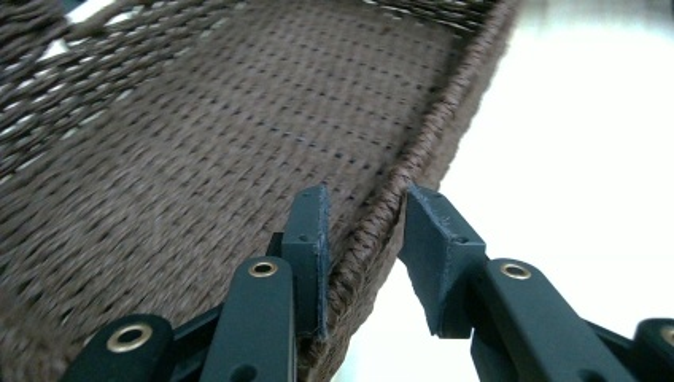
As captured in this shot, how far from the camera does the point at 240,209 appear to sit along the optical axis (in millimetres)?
209

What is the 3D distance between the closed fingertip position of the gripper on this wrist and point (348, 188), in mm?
96

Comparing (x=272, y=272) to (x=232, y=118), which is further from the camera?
(x=232, y=118)

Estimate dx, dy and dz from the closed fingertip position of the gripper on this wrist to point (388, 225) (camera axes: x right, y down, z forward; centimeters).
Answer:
(0.7, 0.3, -0.3)

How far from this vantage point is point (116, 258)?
0.648 feet

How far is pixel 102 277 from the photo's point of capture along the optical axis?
191mm

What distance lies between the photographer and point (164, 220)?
0.686ft

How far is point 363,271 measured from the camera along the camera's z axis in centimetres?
9.8

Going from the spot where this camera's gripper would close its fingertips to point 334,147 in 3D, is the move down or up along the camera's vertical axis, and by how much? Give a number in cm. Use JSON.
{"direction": "up", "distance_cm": 3.7}

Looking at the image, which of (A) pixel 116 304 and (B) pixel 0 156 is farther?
(B) pixel 0 156

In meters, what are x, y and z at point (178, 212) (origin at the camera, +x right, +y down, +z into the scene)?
(-0.097, 0.013, 0.212)

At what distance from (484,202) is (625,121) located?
0.520ft

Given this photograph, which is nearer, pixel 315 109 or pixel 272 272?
pixel 272 272

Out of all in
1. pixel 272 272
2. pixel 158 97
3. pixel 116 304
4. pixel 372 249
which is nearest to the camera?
pixel 272 272

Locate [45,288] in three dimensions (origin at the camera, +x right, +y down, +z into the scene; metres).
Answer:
(-0.161, 0.054, 0.188)

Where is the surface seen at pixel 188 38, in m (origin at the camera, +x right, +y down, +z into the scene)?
(-0.133, -0.136, 0.306)

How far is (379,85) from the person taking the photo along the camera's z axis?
0.262 metres

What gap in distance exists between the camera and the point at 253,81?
278mm

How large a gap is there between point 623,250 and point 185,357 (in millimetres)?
274

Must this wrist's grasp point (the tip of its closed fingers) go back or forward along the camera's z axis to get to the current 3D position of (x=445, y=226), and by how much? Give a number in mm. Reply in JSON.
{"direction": "back", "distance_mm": 33}

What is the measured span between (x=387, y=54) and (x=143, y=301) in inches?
9.58

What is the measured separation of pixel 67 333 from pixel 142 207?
0.076 meters

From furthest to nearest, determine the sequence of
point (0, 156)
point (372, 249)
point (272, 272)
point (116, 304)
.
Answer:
1. point (0, 156)
2. point (116, 304)
3. point (372, 249)
4. point (272, 272)

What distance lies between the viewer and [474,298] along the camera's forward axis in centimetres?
7.4

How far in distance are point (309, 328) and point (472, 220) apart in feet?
0.620

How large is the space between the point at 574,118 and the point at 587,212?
0.093 m

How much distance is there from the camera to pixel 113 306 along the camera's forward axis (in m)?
0.179
